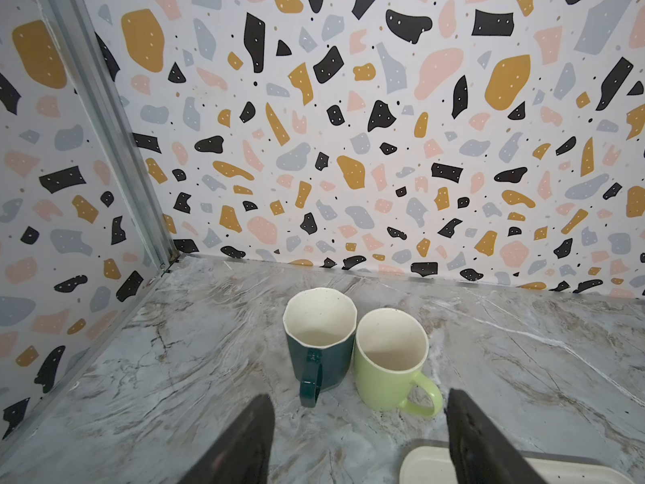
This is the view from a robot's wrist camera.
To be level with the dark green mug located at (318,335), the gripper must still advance two hundred twenty-two millimetres.
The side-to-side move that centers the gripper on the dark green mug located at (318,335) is fifty-four millimetres left.
